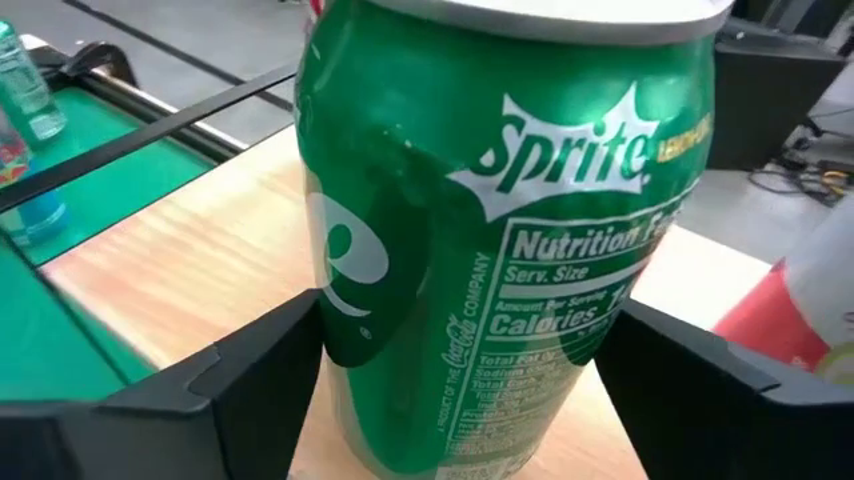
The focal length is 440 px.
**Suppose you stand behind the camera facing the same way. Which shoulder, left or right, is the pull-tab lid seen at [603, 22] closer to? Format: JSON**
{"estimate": "right"}

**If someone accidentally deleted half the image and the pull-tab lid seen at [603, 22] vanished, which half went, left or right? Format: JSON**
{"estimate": "right"}

